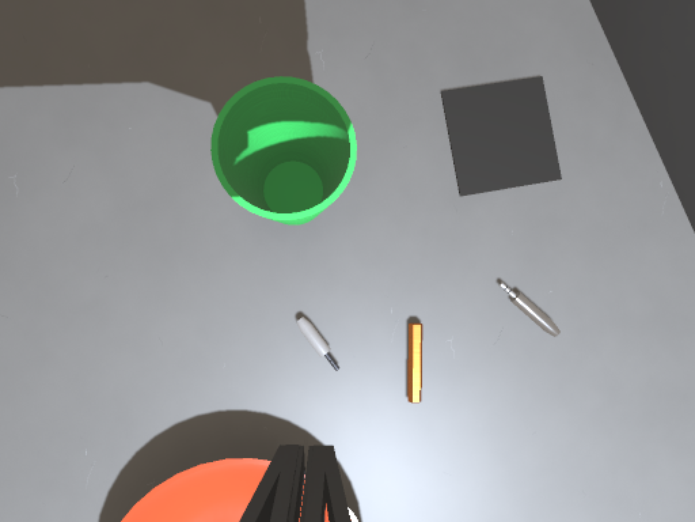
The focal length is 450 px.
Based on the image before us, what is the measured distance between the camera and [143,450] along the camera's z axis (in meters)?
0.297

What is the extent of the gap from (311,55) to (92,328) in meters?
0.235

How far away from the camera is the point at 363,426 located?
0.309 m

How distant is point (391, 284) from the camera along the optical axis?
314 millimetres

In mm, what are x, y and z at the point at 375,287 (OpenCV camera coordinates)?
(19, 18, 313)

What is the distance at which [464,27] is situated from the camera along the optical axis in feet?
1.065

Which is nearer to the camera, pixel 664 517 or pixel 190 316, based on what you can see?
pixel 190 316

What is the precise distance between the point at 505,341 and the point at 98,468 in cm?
28.4

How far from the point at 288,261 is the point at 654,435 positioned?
11.36 inches

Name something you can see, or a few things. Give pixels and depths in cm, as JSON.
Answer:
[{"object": "tile", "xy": [501, 136], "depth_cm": 32.2}, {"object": "plug", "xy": [315, 340], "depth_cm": 29.9}, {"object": "cup", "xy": [284, 148], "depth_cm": 28.4}]

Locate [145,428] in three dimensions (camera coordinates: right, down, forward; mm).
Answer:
(-132, 110, 297)

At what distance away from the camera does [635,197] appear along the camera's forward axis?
330 mm

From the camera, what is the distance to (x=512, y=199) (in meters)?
0.323

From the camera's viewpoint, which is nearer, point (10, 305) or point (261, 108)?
point (261, 108)

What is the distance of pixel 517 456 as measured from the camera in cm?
31.6

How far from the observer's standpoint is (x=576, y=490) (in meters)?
0.319

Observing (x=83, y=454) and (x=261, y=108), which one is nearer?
(x=261, y=108)

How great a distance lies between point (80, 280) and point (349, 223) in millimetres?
181
